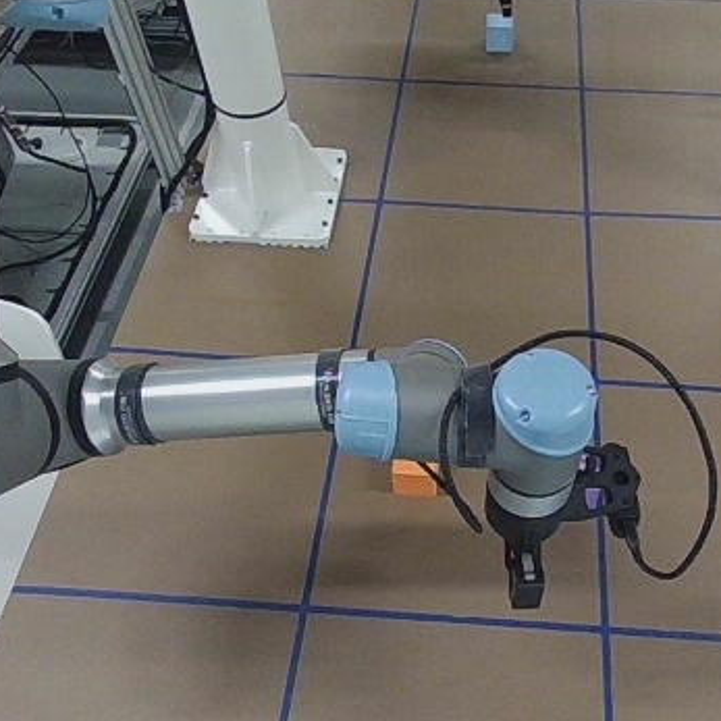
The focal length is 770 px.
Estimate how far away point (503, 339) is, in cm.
128.7
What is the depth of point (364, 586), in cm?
103.5
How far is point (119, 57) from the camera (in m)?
1.23
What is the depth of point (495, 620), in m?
1.01
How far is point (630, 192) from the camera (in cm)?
150.0
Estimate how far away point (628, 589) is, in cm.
103.5
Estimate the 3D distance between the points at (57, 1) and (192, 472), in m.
0.67
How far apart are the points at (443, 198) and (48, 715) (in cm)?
106.0
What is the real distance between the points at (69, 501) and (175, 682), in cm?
32.6
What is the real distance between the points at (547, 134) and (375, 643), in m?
1.10
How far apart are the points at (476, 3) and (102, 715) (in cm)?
172.3
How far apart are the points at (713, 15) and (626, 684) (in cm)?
162.7
